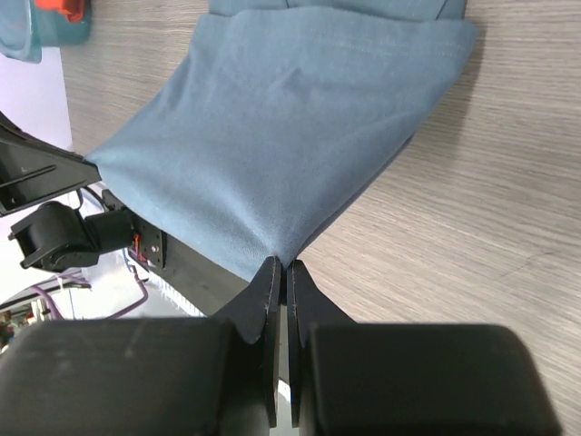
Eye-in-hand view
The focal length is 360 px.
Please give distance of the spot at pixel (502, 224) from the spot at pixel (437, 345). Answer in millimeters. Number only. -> 219
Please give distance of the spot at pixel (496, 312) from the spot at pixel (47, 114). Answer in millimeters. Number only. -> 808
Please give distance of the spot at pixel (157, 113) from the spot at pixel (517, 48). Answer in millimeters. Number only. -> 296
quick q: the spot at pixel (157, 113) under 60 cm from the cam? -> Yes.
